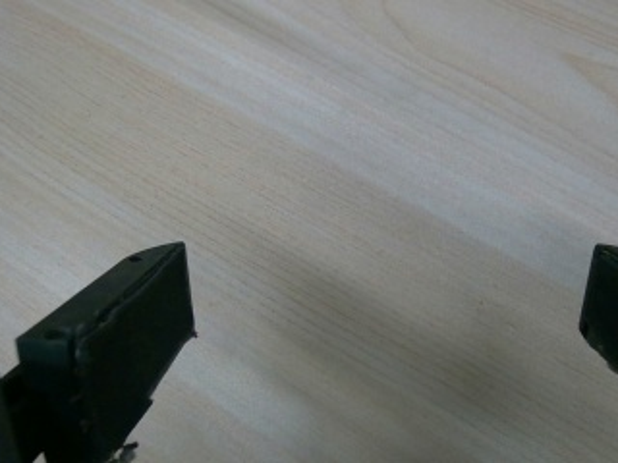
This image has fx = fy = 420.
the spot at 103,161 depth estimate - 14.8 cm
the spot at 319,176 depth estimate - 13.6 cm
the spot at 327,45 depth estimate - 14.5 cm
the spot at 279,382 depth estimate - 12.5 cm
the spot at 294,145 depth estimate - 13.9 cm
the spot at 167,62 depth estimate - 15.3 cm
